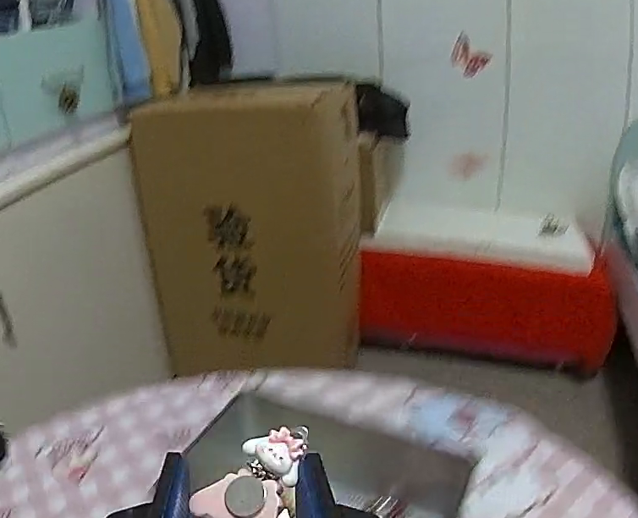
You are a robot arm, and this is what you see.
how far away is the pink charm at [242, 504] from the surface at [18, 206]
In millimetres, please.
Answer:
883 mm
Taking the white bunny at [277, 454] as the closer one, how much farther is the surface at [119, 329]? In millimetres, please.
Answer:
1002 mm
Looking at this photo, is the pink charm at [242, 504] or the surface at [398, 454] farther from where the picture was taken?
Answer:
the surface at [398, 454]
I want to know how far the surface at [201, 175] is from the camera. In millimetres, please.
Answer:
1073 mm
